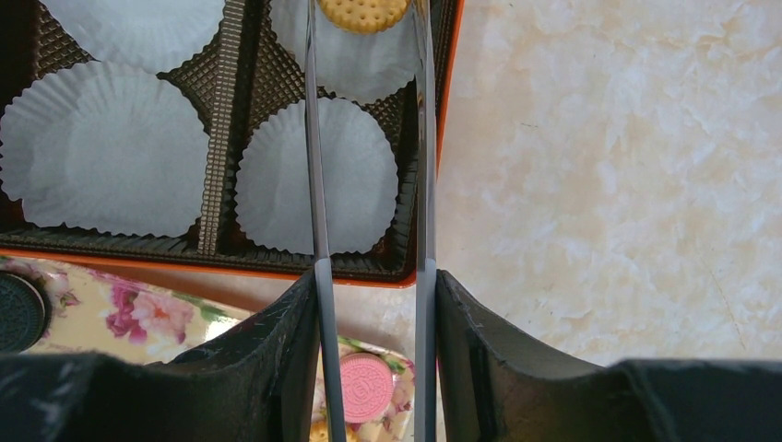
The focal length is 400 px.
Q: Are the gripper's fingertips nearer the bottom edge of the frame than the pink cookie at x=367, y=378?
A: No.
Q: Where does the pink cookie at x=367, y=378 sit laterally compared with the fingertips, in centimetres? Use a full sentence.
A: Laterally, the pink cookie at x=367, y=378 lies away from the gripper tips by 1.1 cm to the left.
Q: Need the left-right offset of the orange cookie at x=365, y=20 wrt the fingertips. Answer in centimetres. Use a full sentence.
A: The lateral offset of the orange cookie at x=365, y=20 from the gripper fingertips is 1.0 cm to the left.
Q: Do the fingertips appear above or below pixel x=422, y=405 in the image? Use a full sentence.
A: The fingertips appear above pixel x=422, y=405 in the image.
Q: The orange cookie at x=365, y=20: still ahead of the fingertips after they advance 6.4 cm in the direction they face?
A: Yes.
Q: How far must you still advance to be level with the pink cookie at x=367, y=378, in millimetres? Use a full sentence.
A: Depth-wise, along the approach, the pink cookie at x=367, y=378 lies in front of the fingers by 9 mm.
